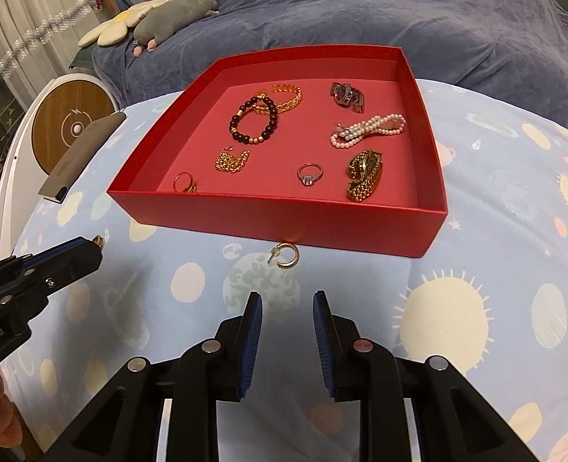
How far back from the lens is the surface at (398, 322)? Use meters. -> Maybe 0.13 meters.
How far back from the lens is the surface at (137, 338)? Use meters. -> Maybe 0.15 meters.
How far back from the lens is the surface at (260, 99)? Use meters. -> Maybe 0.25 meters.
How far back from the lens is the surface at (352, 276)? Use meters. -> Maybe 0.15 meters.
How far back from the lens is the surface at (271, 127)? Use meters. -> Maybe 0.23 meters.
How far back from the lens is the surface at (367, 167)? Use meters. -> Maybe 0.17 meters.
